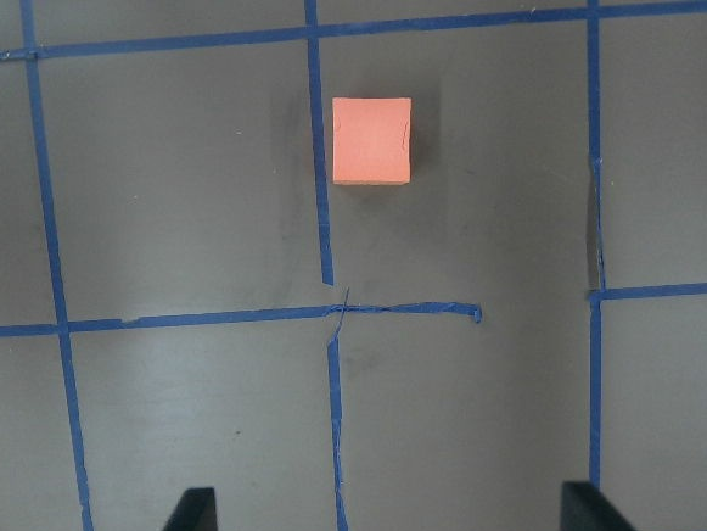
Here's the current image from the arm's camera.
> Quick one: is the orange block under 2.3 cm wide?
no
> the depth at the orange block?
42.9 cm
